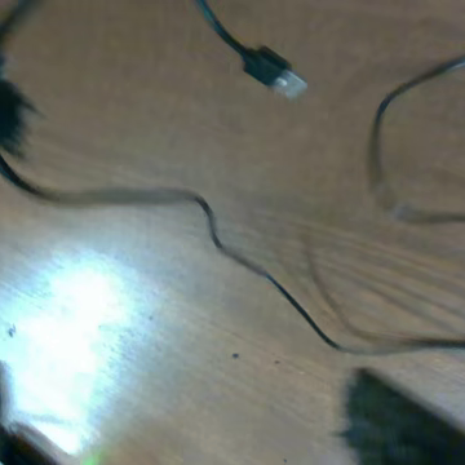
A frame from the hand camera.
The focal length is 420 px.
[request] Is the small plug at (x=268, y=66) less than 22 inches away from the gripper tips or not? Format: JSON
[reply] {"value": true}
